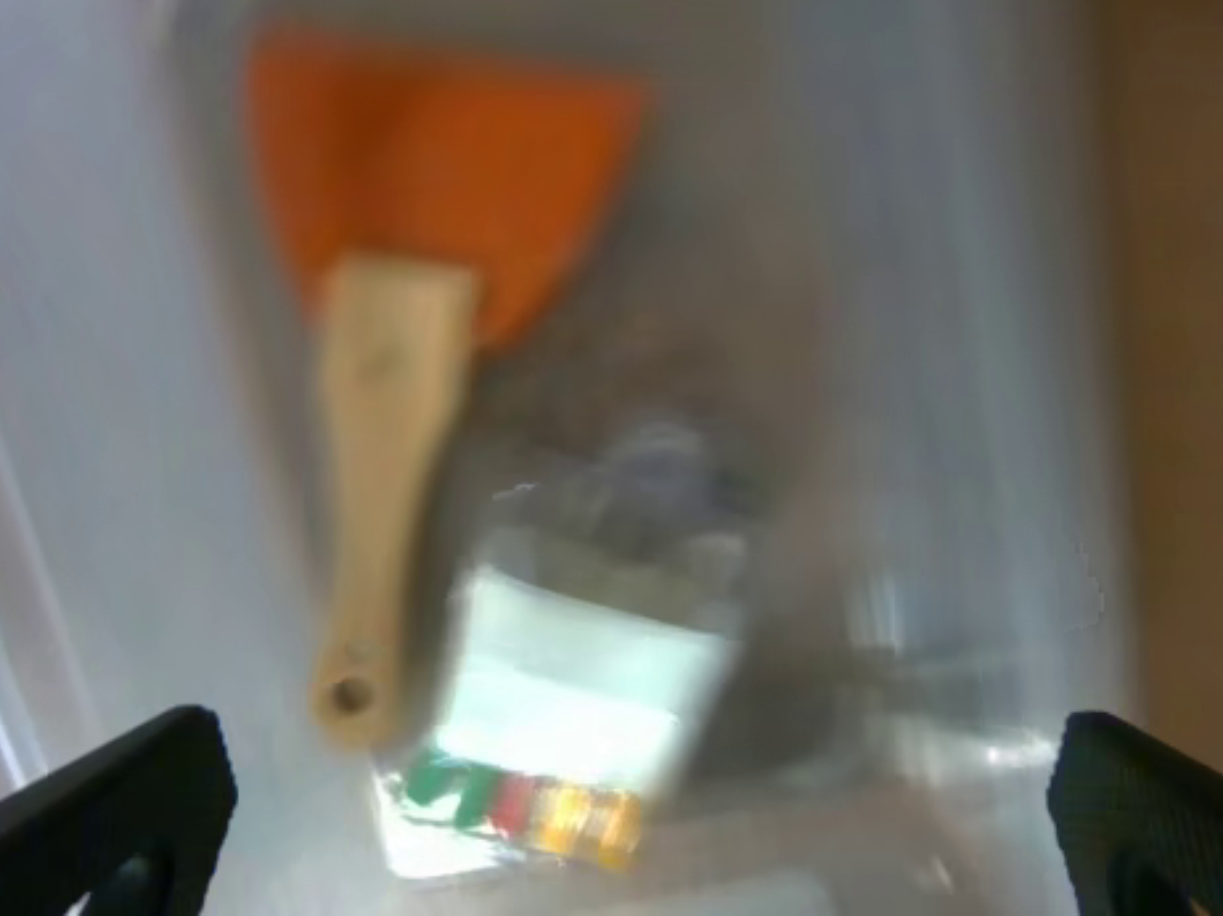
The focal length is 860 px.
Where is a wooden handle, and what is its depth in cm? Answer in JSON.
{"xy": [403, 303], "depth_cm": 21.3}
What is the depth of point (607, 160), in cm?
22.0
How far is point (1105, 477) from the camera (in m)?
0.25
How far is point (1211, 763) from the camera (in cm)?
26.3
